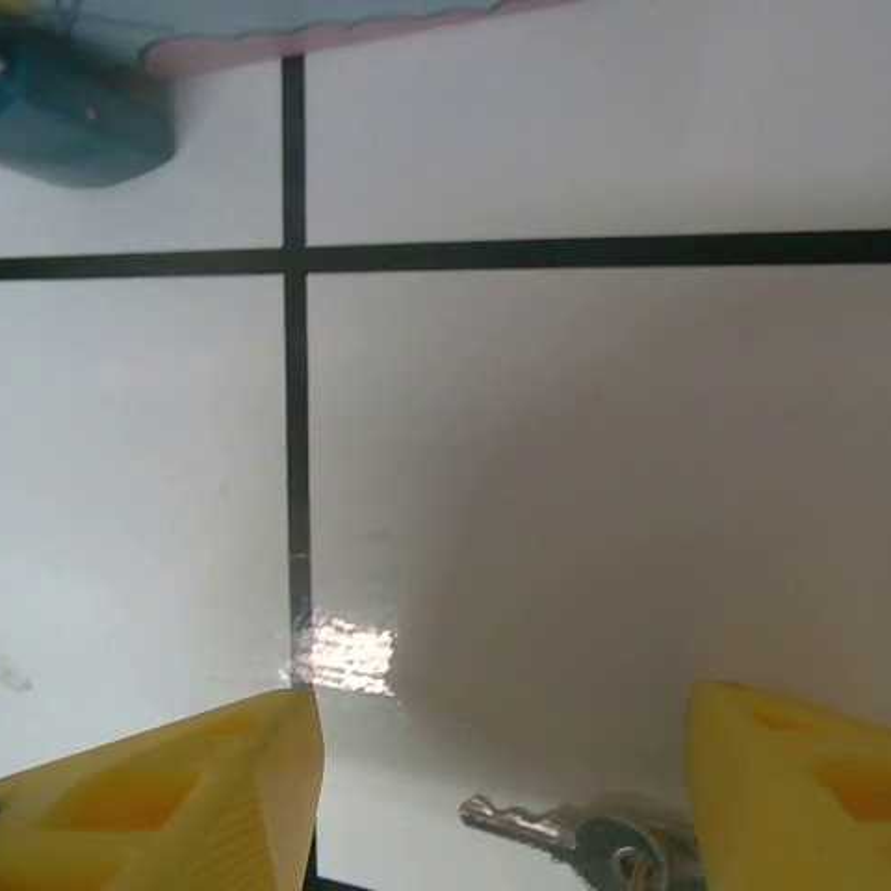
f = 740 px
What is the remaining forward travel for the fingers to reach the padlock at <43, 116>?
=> 3.4 centimeters
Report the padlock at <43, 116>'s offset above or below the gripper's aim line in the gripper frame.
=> up 7.0 centimeters
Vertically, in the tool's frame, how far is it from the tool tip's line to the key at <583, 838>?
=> down 2.3 centimeters
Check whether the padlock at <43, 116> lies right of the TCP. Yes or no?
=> no
